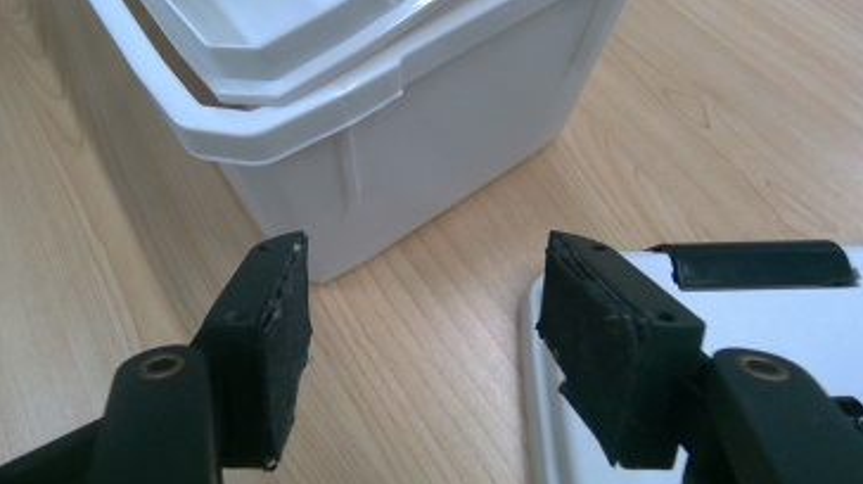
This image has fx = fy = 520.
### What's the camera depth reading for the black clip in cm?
20 cm.

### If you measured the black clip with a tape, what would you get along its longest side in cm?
7 cm.

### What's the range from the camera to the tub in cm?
13 cm.

